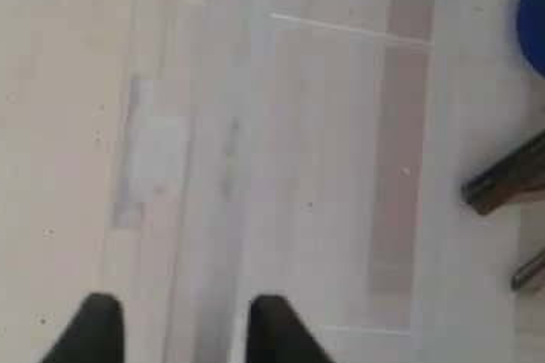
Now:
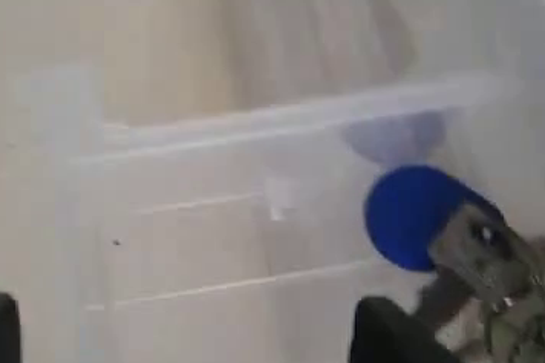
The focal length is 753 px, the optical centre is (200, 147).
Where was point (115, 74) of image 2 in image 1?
out of view
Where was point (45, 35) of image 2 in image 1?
out of view
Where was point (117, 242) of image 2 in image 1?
out of view
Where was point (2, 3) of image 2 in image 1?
out of view
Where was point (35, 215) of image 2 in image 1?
out of view
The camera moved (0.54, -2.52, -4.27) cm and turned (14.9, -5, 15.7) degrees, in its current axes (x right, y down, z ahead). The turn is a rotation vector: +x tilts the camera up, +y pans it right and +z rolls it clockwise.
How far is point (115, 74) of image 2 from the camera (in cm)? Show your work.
Match in image 1: out of view, so can't triangulate
Depth by eye ≈ 39.0 cm
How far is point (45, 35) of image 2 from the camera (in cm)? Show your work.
Match in image 1: out of view, so can't triangulate
Depth by eye ≈ 39.1 cm
